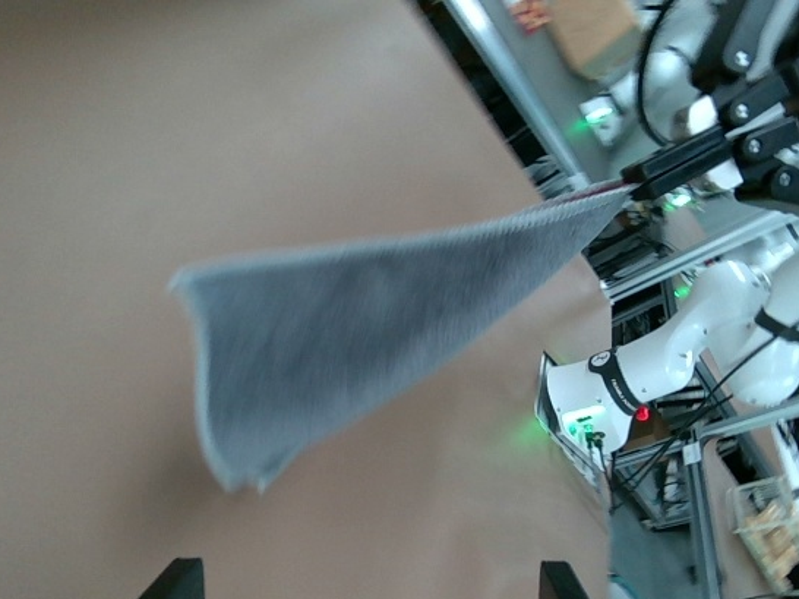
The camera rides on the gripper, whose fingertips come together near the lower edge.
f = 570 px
remaining TCP advance to the cloth at (312, 336)? I need it in cm. Digits only. Answer: 11.2
what's the in-plane offset to the cloth at (312, 336) from the tool tip's line
I need it in cm. Digits only. Positive means right and up. Answer: -3.6, 6.3
